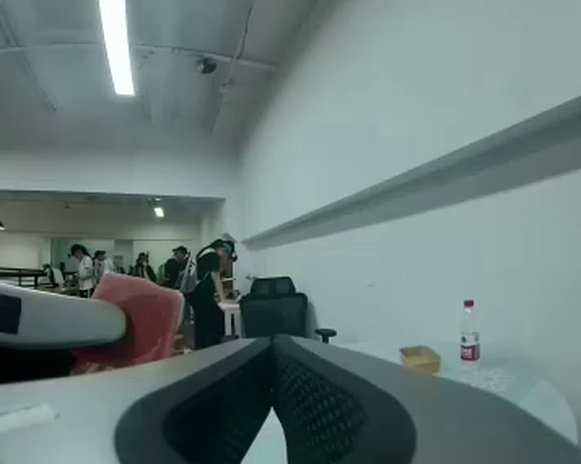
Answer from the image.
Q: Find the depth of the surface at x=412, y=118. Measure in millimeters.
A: Approximately 904 mm
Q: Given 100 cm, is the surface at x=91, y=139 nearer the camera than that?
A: No
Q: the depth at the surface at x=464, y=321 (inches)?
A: Approximately 27.0 in
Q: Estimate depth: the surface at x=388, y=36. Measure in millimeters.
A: Approximately 954 mm
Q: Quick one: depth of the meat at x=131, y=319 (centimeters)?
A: Approximately 14.3 cm
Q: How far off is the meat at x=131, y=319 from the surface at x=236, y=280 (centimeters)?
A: Approximately 344.5 cm
